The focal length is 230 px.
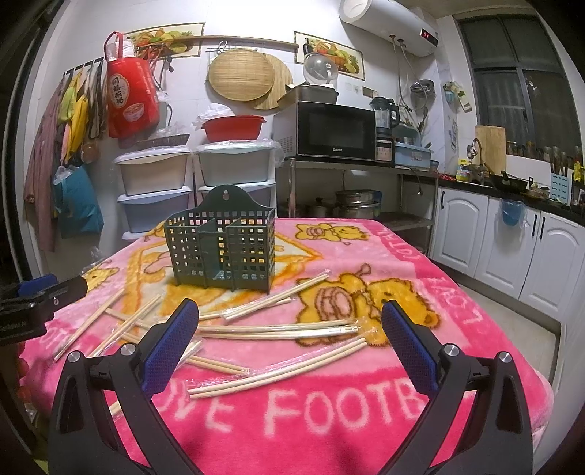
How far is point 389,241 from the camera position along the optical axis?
0.563 meters

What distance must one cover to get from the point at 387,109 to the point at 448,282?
3.799 ft

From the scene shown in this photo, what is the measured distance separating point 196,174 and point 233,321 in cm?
77.4

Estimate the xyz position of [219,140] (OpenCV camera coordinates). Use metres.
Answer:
(-0.309, -0.433, 0.876)

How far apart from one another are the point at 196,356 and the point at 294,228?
1.724ft

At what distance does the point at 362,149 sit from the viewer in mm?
966

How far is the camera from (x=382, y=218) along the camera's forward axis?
1.444 meters

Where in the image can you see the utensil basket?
[223,249]

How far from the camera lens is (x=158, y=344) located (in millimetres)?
68

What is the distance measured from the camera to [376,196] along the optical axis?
1.237m

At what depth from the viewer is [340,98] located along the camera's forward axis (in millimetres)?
1307

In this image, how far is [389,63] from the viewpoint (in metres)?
1.331

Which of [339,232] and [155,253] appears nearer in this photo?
[155,253]

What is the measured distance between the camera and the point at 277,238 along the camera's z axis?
1.952 ft

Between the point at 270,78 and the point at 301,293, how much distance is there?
4.113 ft

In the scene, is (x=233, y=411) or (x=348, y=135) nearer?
(x=233, y=411)

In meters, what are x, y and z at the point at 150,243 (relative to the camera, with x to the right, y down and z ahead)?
(-0.408, 0.010, 0.563)
